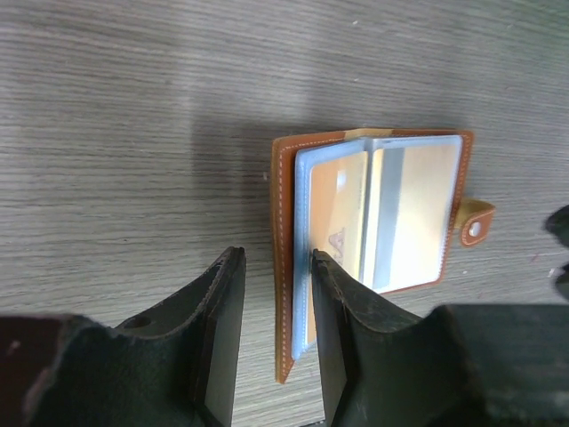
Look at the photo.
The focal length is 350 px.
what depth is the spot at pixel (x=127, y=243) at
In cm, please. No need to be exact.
16 cm

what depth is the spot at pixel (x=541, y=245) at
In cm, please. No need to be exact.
29 cm

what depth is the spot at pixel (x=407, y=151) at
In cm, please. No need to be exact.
18 cm

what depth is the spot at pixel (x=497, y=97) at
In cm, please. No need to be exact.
22 cm

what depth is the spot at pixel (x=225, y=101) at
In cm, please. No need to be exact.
15 cm

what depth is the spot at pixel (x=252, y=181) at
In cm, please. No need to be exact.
17 cm

